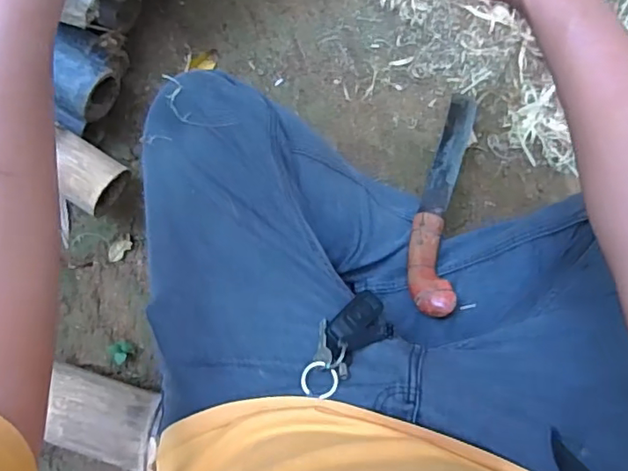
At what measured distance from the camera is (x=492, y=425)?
0.484 meters

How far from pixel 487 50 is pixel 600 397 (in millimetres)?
520

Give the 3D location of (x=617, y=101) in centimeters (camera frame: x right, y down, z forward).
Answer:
(19.5, -8.6, 35.9)

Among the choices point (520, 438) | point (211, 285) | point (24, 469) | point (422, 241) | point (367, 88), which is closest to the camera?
point (24, 469)

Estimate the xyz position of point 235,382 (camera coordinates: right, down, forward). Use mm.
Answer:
(-72, 135, 512)

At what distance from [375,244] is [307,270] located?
0.131m

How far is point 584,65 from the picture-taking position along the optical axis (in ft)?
1.249

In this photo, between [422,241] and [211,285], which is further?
[422,241]

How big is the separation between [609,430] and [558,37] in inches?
12.68

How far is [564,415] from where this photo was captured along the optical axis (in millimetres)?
488

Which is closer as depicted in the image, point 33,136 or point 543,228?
point 33,136

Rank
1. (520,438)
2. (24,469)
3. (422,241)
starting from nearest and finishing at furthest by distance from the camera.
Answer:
(24,469)
(520,438)
(422,241)

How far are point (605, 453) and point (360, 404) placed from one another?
0.207m

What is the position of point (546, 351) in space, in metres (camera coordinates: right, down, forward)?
(0.214, 0.107, 0.516)

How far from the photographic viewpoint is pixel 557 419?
487mm

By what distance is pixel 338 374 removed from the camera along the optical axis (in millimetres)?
501

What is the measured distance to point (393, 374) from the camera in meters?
0.511

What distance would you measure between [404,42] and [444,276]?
1.222 feet

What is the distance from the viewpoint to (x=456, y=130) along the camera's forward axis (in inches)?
29.63

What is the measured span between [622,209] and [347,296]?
27.2 cm

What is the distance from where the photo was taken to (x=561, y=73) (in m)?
0.397

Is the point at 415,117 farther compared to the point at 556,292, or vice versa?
the point at 415,117

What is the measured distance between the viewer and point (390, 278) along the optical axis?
65.9cm
